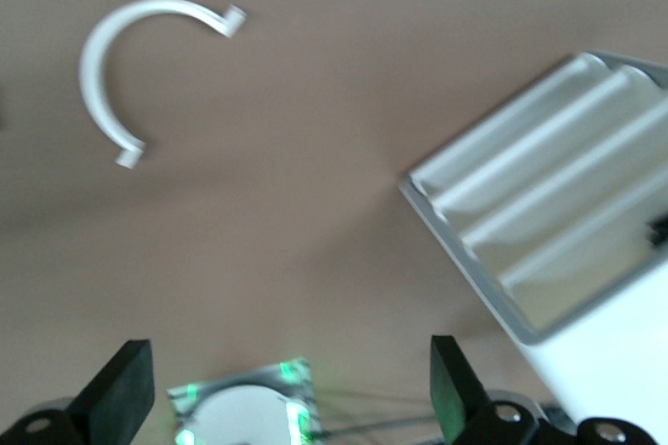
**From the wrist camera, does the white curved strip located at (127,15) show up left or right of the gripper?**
Left.

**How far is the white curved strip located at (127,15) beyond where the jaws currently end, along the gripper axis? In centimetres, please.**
29 centimetres.

